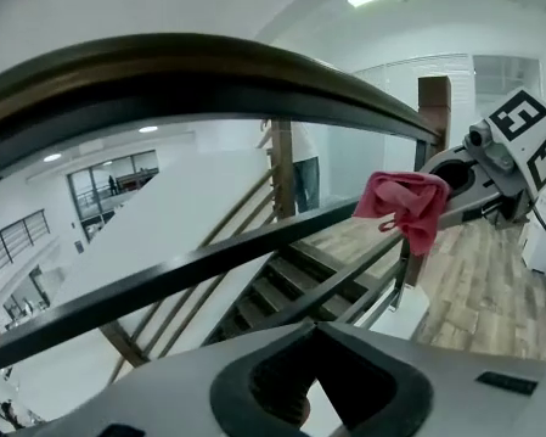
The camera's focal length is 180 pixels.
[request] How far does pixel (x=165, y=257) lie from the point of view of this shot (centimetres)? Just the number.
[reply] 160.7
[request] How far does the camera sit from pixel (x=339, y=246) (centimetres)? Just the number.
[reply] 182.5
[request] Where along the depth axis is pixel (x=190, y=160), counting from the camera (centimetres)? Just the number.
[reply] 157.2
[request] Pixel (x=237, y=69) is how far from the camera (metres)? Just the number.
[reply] 0.161
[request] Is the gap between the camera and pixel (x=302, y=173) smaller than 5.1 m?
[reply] yes
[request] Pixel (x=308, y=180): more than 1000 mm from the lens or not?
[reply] yes
